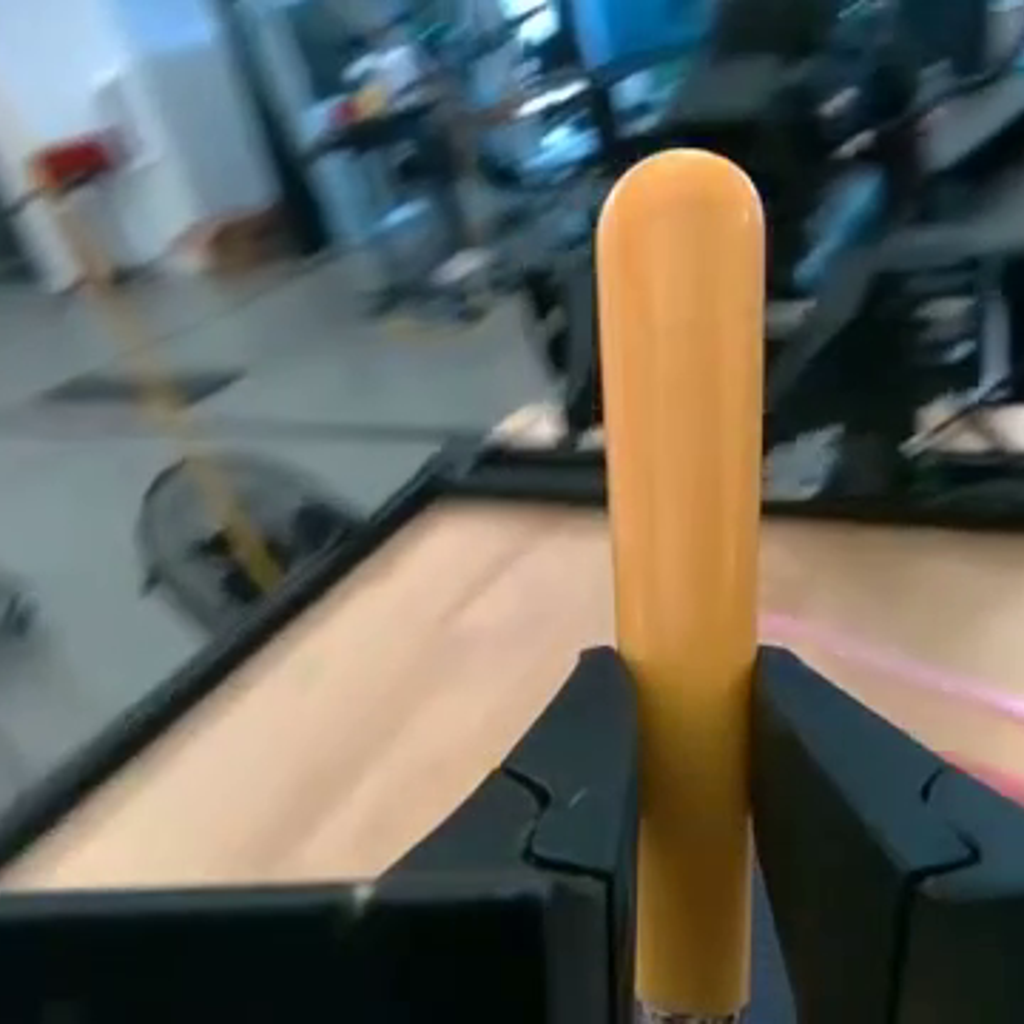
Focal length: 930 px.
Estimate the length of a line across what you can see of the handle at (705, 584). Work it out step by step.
Physical span: about 1.5 cm
Endpoints: (615, 584), (755, 584)
Span in the image = 755 - 615 = 140 px
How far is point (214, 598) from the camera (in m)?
1.876
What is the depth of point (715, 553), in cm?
9.5
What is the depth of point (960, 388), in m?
0.329
